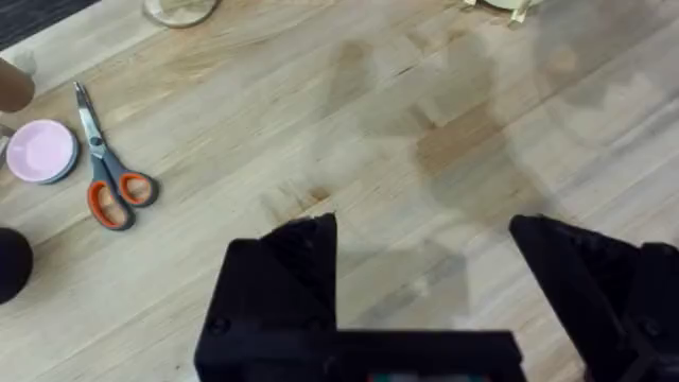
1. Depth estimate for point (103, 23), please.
Approx. 20.9 in
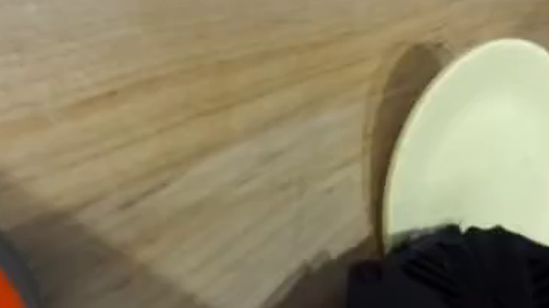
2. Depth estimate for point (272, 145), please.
Approx. 5.7 in
